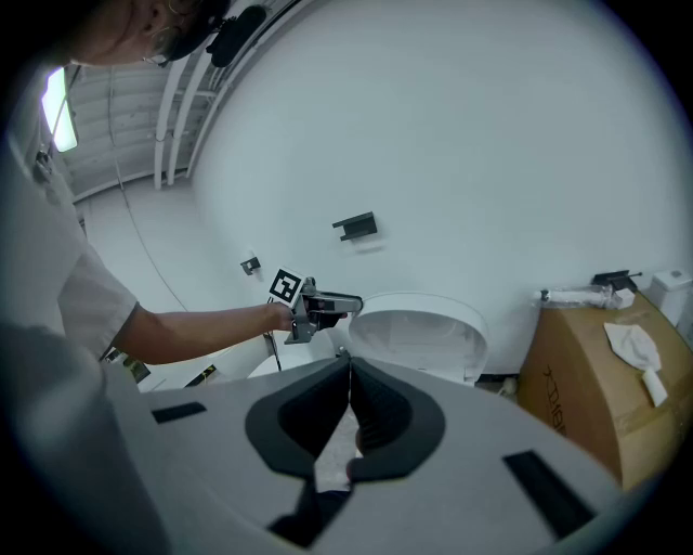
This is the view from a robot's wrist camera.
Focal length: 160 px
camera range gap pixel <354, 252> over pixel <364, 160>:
228mm.
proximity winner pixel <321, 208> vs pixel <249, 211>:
Pixel <321, 208>.
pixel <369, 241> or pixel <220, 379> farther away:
Pixel <220, 379>.
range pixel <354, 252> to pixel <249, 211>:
940mm.
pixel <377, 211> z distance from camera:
683mm.
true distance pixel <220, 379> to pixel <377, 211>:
2483mm.
